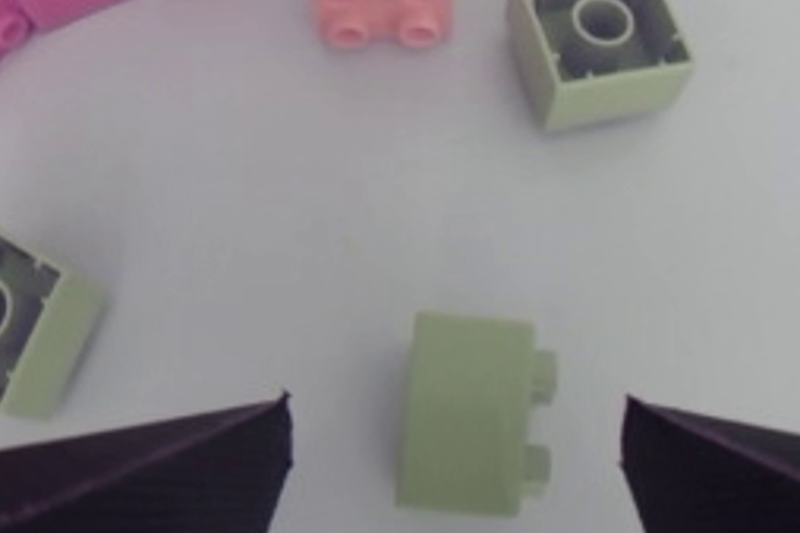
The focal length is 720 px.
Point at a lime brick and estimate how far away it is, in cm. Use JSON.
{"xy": [483, 380], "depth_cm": 11.1}
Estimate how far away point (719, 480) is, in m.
0.08
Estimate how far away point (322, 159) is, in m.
0.15
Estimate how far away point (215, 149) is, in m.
0.15
